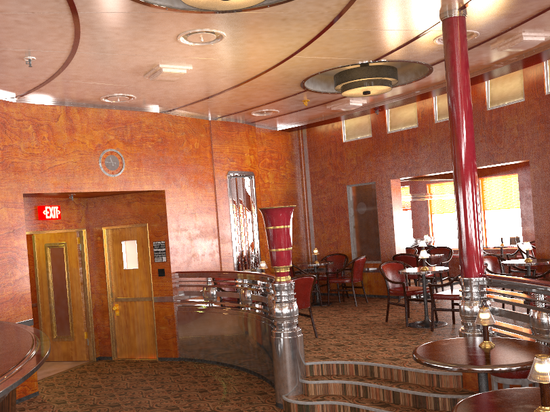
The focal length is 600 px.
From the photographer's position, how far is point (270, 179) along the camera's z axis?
10.8 m

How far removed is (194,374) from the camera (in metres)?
7.63

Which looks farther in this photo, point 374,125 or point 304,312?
point 374,125

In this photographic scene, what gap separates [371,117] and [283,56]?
14.8ft

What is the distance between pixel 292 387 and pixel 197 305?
110 inches

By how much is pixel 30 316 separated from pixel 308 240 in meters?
5.82

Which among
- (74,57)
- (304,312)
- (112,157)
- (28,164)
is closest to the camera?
(74,57)

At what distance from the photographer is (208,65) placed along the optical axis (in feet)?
21.3

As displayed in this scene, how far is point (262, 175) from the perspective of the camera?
417 inches

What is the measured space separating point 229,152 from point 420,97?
3060mm

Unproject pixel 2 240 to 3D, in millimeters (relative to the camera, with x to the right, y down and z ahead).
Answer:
(-3144, 395, 6871)

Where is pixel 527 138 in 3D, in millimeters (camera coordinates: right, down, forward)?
(3384, -900, 8146)

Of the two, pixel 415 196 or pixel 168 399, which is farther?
pixel 415 196

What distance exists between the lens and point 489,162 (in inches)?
344

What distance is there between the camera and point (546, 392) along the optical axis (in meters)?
2.55

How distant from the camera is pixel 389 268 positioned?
27.3 ft

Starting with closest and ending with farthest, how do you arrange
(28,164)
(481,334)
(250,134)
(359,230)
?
1. (481,334)
2. (28,164)
3. (250,134)
4. (359,230)

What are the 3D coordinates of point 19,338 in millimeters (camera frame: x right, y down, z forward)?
(-2178, 1129, 5049)

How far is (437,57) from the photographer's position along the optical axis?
274 inches

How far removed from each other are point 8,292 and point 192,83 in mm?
3257

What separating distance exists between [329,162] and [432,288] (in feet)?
13.2

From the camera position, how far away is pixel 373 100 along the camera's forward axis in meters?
9.24
